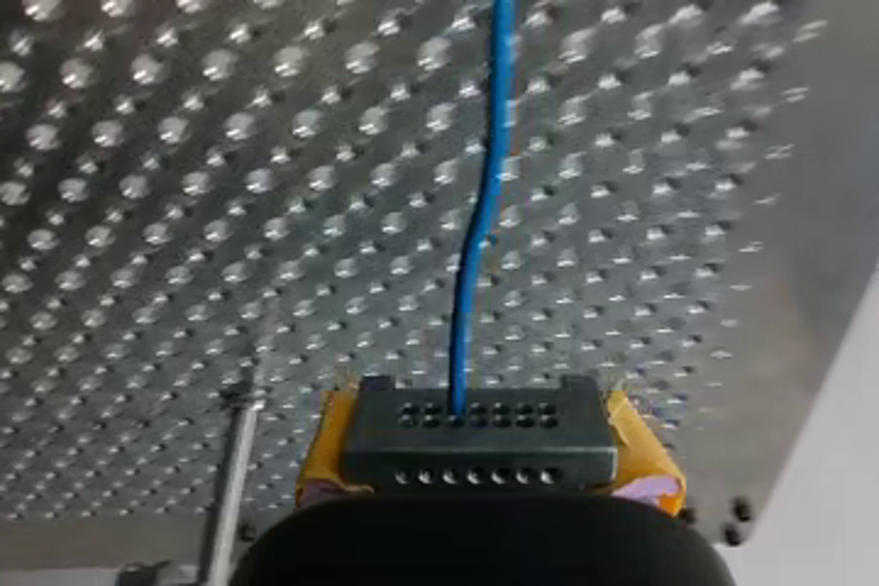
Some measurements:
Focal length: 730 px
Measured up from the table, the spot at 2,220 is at 0.00 m.
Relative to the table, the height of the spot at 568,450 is 0.13 m.
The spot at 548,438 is 0.13 m above the table.
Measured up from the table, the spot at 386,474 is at 0.13 m.
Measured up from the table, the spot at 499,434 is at 0.13 m.
